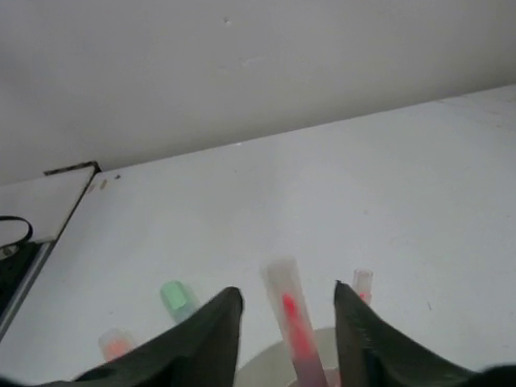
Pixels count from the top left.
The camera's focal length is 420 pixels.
required lateral move for the green highlighter @ x=178, y=299: left
the green highlighter @ x=178, y=299 depth (centimeters): 39.6
